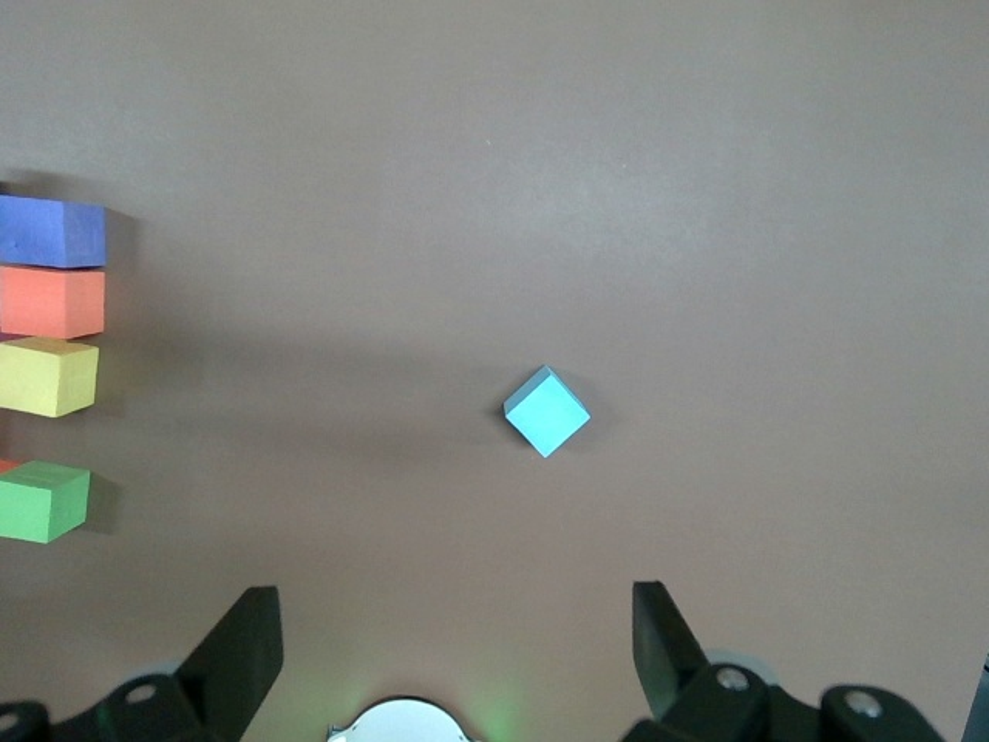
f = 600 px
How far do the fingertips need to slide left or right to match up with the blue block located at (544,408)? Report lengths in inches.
I'd say 2 in right.

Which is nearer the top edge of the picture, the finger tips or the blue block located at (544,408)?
The blue block located at (544,408) is nearer the top of the picture than the finger tips.

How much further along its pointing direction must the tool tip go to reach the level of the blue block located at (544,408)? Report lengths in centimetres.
It's 41 cm.

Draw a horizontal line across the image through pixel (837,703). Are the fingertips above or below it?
In the image, the fingertips are above pixel (837,703).

